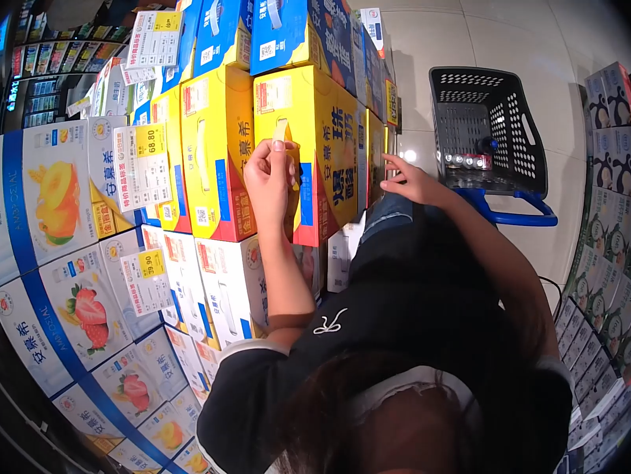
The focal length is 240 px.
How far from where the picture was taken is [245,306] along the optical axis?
38.7cm

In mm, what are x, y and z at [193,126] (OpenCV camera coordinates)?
(-188, -171, 314)

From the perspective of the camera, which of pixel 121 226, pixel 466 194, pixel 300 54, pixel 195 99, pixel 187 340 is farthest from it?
pixel 466 194

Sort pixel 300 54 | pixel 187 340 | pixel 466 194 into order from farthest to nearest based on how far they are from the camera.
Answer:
pixel 466 194 > pixel 187 340 > pixel 300 54

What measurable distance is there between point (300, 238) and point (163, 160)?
28.4 centimetres

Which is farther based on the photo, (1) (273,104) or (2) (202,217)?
(2) (202,217)

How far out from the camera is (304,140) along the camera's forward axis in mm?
315

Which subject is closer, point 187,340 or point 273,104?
point 273,104

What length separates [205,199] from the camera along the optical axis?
347 millimetres

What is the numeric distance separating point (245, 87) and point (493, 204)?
1252 mm

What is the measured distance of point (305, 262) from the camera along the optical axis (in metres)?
0.583

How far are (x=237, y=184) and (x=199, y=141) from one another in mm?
95

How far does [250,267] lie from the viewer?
0.379 m

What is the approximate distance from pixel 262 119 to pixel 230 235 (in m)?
0.184

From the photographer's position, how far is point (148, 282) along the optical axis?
1.406 feet

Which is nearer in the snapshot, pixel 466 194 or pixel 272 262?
pixel 272 262

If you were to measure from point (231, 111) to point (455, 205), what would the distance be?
360mm

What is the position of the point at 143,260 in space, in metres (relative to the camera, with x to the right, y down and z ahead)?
(-0.358, 0.050, 0.412)

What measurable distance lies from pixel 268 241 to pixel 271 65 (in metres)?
0.266

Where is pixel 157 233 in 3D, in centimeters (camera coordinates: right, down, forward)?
(-33.7, -0.8, 43.8)

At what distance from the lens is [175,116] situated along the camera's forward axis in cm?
32.4

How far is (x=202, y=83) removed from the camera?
28.3 cm

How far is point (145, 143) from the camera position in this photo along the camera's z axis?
32.3cm
